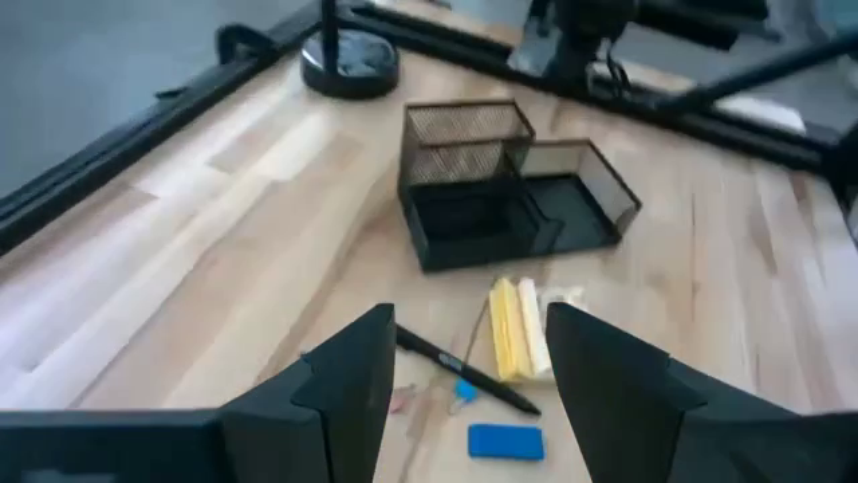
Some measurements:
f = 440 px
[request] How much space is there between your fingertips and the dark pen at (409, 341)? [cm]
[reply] 22 centimetres
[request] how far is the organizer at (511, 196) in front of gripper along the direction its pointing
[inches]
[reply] 13 inches
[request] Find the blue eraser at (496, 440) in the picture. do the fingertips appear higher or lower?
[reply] higher
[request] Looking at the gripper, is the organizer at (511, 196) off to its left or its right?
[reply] right
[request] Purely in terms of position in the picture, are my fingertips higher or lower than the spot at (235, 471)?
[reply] higher
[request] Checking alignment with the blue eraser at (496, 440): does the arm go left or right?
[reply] right
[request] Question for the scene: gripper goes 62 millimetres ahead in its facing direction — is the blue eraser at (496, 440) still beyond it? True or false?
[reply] true
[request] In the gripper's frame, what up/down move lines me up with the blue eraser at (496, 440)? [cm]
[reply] down 17 centimetres
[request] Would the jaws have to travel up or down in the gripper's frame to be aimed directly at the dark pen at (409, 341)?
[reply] down
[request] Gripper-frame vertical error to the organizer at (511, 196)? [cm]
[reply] down 5 centimetres
